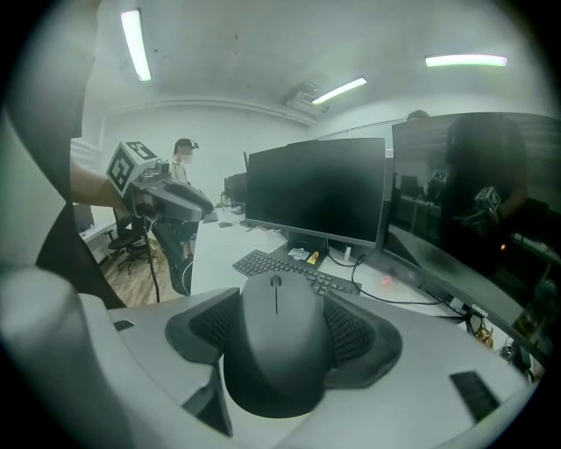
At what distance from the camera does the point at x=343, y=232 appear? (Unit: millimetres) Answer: 387 millimetres
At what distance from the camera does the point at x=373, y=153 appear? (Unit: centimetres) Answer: 31.0 centimetres
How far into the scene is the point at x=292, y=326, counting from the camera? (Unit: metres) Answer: 0.077 metres
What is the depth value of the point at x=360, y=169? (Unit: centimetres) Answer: 33.8 centimetres
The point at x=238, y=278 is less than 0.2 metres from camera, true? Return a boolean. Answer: false
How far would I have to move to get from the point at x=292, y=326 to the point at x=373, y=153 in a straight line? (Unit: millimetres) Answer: 444 millimetres
